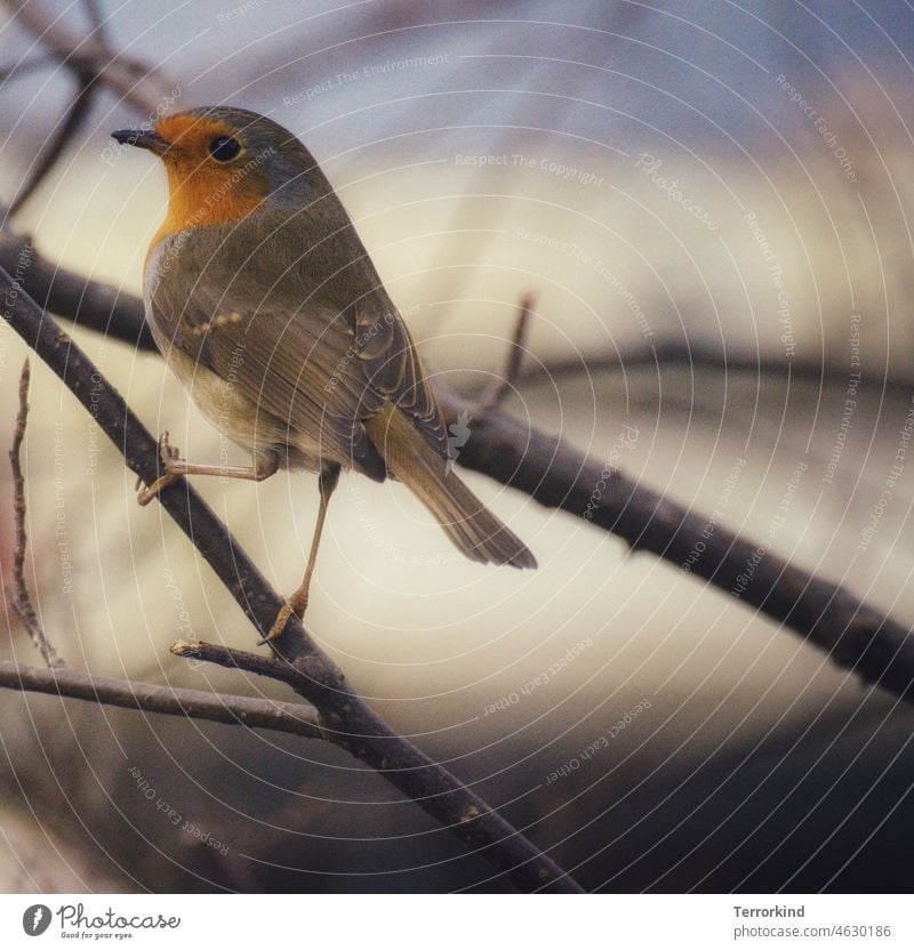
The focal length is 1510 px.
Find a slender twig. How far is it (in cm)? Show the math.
Location: (23, 538)
Opposite edges: (23, 364), (50, 666)
Span in the image = √((50 - 23)² + (666 - 364)²) = 303 px
True span ≈ 6.8 cm
Distance = focal length × true span / span in the image = 1510 × 6.8 / 303 = 33.9 cm
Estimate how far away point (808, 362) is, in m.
0.344
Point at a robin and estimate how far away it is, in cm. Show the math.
Location: (290, 331)
Opposite edges: (167, 117), (473, 560)
Span in the image = √((473 - 167)² + (560 - 117)²) = 538 px
True span ≈ 11.7 cm
Distance = focal length × true span / span in the image = 1510 × 11.7 / 538 = 32.8 cm
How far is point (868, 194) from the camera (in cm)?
34.6
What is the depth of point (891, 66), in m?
0.345
